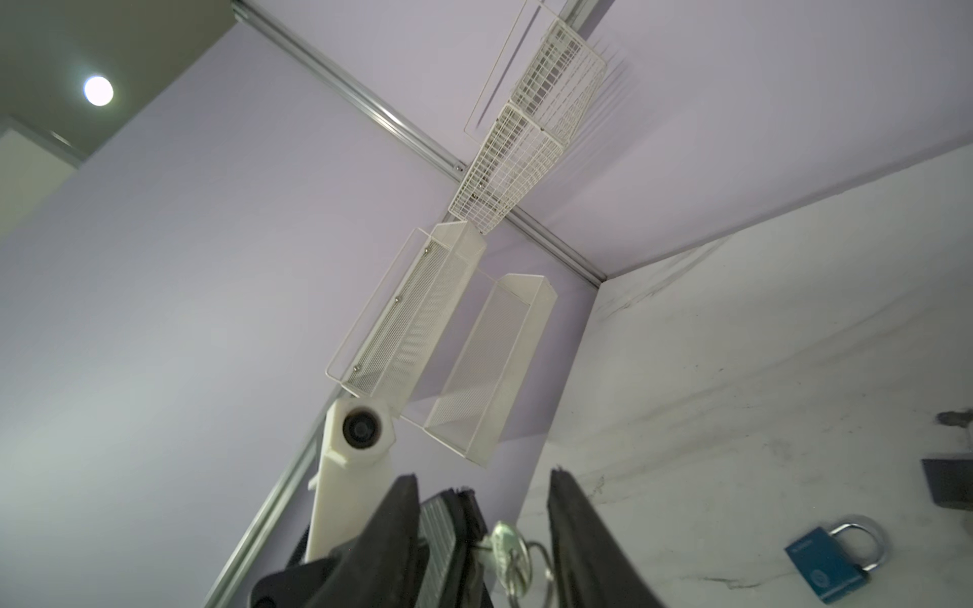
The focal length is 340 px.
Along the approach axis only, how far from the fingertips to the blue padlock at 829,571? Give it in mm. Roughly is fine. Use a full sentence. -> The fingertips would come level with the blue padlock at 829,571 after a forward move of 79 millimeters.
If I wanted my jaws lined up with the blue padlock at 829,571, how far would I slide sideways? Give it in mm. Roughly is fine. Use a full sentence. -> To be in line with the blue padlock at 829,571, the fingertips should slide 269 millimeters to the right.
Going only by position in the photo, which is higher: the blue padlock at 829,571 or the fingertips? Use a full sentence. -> The fingertips are higher in the photo.
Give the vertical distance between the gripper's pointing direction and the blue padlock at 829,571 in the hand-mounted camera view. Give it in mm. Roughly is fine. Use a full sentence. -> In the wrist view, the vertical jog that puts the tool tip in line with the blue padlock at 829,571 is 207 millimeters down.
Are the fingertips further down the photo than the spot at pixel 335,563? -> No.
